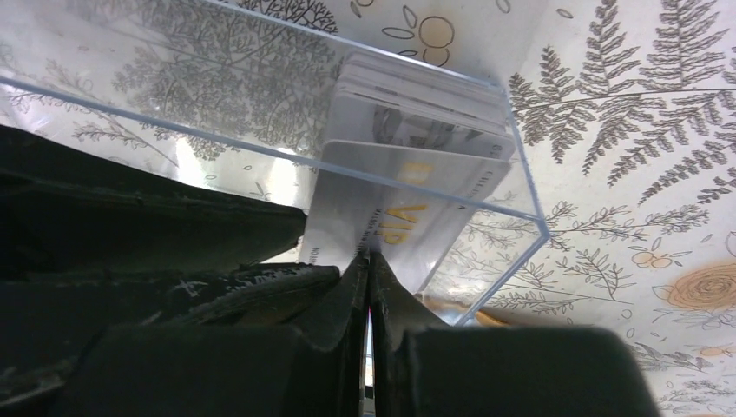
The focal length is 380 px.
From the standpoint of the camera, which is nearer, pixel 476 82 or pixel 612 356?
pixel 612 356

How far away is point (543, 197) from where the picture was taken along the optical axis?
160mm

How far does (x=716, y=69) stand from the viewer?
115 millimetres

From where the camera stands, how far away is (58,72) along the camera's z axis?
14.5 centimetres

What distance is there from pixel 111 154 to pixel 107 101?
31mm

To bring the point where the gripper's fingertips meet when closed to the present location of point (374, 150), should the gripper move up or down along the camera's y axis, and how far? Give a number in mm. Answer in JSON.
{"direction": "up", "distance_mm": 37}

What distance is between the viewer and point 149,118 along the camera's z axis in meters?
0.151

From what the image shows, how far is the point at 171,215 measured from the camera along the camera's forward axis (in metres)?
0.091

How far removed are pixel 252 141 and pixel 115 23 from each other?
5.9 centimetres

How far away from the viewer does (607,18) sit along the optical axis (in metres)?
0.108

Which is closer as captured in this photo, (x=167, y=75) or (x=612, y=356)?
(x=612, y=356)

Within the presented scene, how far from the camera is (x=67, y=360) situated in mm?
52

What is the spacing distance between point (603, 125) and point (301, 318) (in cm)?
12.3

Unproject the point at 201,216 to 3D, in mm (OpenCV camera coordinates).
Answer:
(-44, 1, 97)

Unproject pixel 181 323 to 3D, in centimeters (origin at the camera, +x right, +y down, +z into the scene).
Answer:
(-3.5, 2.0, 6.9)

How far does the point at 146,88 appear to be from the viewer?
0.475 feet

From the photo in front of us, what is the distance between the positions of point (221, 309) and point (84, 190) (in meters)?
0.037

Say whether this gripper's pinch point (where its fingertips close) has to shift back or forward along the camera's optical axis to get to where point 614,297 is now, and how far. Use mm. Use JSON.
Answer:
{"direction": "forward", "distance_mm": 57}

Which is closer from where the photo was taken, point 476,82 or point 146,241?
point 146,241

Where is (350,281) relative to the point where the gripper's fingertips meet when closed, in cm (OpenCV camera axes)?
(-0.6, 0.2, -3.8)

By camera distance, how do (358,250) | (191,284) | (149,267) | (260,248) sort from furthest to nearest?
(358,250), (260,248), (149,267), (191,284)

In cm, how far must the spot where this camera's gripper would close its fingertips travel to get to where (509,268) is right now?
8.9

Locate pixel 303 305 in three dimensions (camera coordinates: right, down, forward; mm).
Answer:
(-20, 26, 107)

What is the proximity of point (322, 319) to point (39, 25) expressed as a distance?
0.484 feet

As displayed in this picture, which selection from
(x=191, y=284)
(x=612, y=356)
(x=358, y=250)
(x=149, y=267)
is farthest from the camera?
(x=358, y=250)

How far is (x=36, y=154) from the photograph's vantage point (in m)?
0.075

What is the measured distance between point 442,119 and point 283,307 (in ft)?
0.220
